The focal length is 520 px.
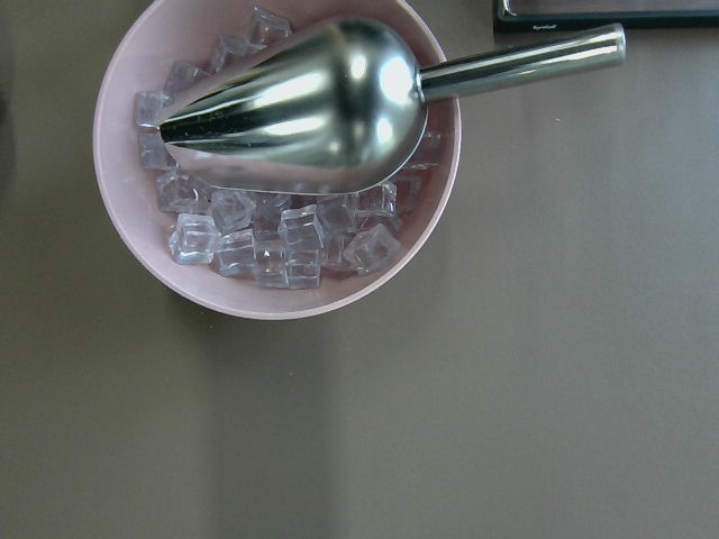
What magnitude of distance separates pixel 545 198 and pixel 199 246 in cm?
23.5

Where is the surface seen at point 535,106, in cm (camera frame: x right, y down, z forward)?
(12.3, -11.5, 36.8)

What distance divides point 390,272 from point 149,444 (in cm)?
23.2

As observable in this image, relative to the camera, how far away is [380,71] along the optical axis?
25.7cm

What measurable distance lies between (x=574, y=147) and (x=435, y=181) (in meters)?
0.132

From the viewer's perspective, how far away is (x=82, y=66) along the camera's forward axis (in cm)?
38.5

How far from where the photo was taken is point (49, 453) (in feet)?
1.238

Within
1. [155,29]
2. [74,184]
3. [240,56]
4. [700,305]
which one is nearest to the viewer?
[155,29]

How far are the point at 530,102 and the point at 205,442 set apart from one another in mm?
336

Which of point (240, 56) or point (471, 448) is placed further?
point (471, 448)

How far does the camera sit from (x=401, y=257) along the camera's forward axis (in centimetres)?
27.6

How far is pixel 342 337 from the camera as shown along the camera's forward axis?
36.9 centimetres

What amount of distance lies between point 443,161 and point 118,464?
31.1 centimetres

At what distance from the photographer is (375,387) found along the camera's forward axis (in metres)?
0.367

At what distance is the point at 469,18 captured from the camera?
372mm

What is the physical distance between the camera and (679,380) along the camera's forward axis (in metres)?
0.357

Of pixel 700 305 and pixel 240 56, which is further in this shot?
pixel 700 305

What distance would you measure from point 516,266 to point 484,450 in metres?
0.130

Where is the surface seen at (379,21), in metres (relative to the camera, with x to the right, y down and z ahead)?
(0.009, -0.128, 0.269)

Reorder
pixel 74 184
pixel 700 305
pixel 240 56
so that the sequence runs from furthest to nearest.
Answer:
pixel 74 184
pixel 700 305
pixel 240 56

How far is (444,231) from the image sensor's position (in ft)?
1.208

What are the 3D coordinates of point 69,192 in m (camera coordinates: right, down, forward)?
(-0.215, -0.056, 0.383)

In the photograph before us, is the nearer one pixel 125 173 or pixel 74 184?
pixel 125 173
